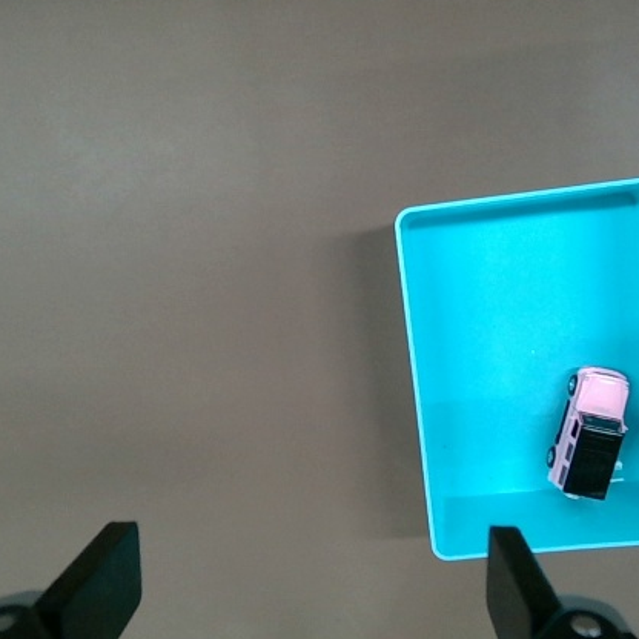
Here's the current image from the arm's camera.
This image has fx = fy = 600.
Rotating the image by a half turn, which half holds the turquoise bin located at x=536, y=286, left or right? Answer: left
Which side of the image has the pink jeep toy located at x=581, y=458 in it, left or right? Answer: right
